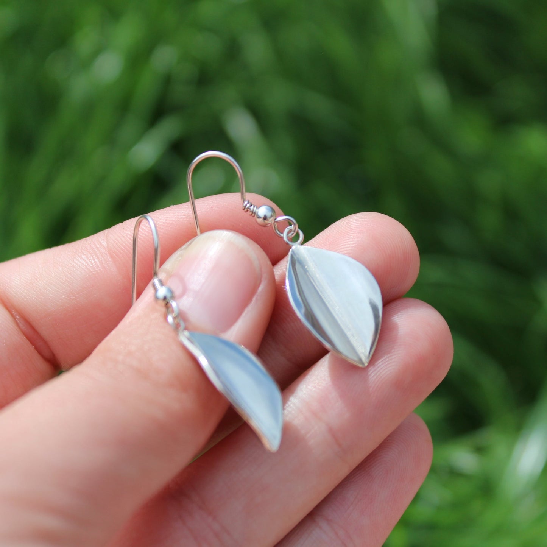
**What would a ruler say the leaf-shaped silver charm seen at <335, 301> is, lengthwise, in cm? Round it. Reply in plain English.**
Looks like 2 centimetres.

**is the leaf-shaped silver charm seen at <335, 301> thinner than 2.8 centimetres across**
yes

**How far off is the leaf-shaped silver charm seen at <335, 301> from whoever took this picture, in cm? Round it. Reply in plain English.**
Looks like 15 centimetres.

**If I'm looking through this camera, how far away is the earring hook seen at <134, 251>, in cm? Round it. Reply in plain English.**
Somewhere near 15 centimetres.

